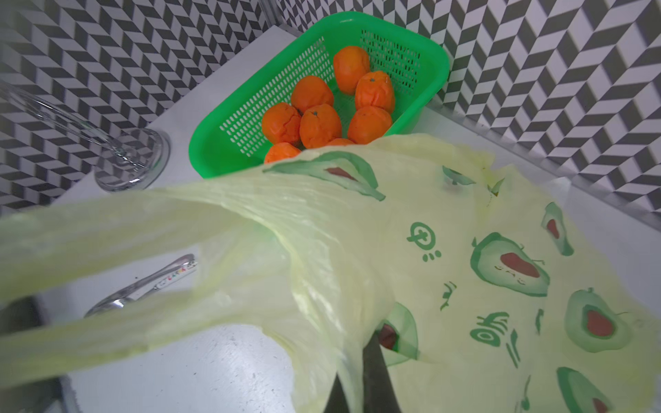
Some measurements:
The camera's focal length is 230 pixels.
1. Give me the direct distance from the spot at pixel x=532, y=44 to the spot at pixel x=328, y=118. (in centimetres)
28.3 centimetres
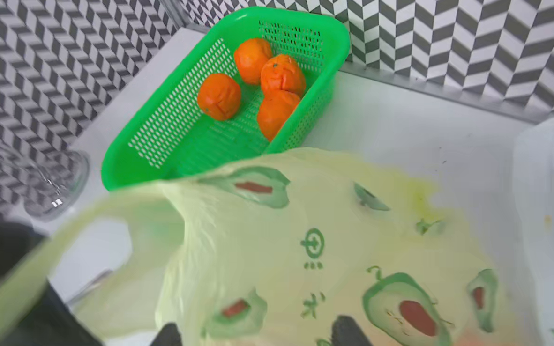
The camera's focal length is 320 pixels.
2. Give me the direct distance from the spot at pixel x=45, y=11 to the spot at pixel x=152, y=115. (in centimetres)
34.1 centimetres
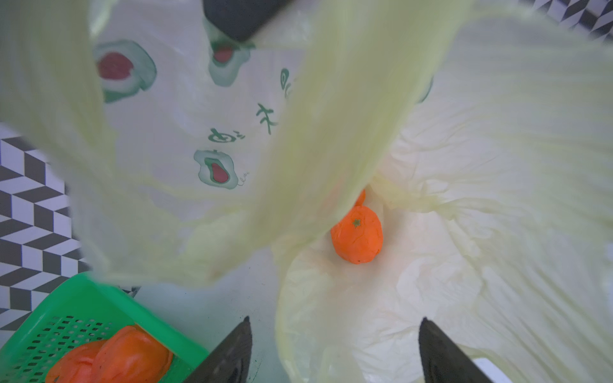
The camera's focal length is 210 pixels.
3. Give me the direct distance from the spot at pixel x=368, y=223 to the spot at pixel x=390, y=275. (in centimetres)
6.8 centimetres
